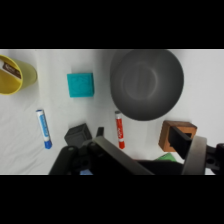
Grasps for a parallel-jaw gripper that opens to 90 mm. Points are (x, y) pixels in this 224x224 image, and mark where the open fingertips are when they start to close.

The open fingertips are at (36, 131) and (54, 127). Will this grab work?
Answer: Yes

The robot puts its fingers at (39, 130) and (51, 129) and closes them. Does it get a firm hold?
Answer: Yes

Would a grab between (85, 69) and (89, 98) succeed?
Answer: Yes

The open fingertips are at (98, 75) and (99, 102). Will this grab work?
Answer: No

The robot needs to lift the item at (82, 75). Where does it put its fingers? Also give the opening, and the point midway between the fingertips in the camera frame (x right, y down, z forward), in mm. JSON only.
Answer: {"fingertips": [[67, 84], [97, 84]], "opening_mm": 78, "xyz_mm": [-78, -75, 313]}

